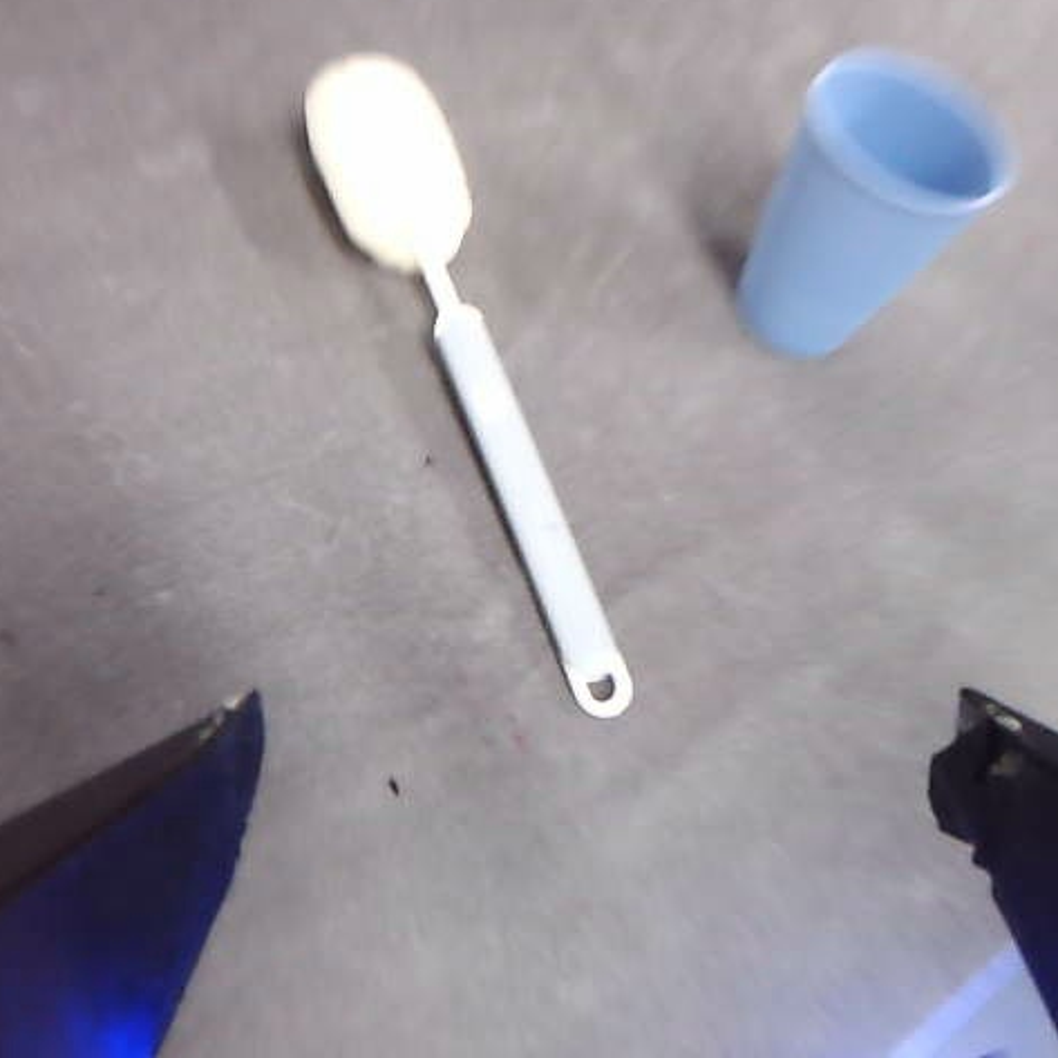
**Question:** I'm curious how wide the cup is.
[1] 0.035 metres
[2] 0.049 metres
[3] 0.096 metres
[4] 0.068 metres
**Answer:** 4

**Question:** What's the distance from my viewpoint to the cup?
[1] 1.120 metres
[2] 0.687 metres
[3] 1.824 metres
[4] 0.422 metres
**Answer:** 4

